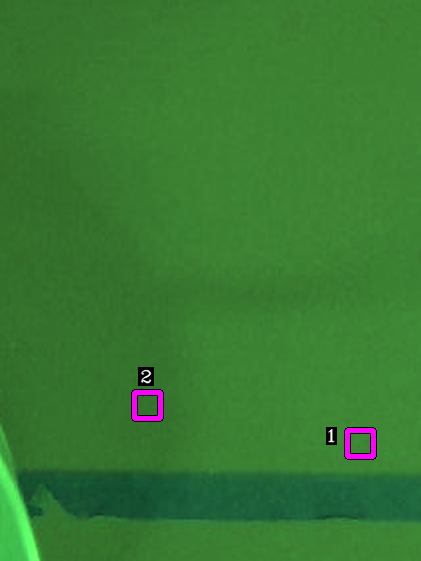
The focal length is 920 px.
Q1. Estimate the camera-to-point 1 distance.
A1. I'd say 18.8 cm.

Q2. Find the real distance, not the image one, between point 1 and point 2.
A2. It's about 4.3 cm.

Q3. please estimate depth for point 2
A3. The camera is 18.5 cm from point 2.

